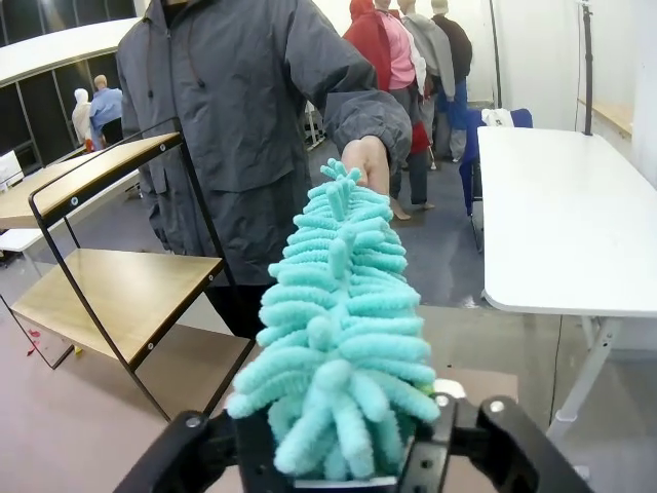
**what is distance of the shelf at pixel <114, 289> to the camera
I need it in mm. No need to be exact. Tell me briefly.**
In this image, the depth of the shelf at pixel <114, 289> is roughly 476 mm.

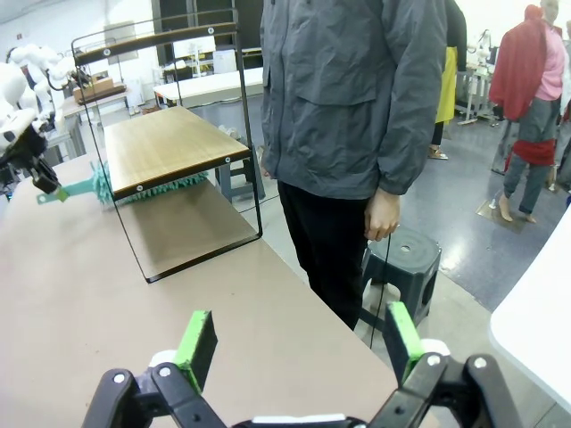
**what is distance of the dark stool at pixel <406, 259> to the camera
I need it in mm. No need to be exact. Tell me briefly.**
In this image, the depth of the dark stool at pixel <406, 259> is roughly 1141 mm.

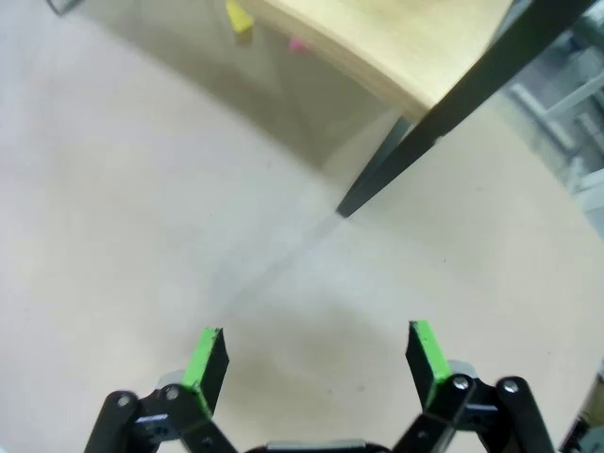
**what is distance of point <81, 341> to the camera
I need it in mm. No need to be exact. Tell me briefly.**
In this image, the depth of point <81, 341> is roughly 230 mm.

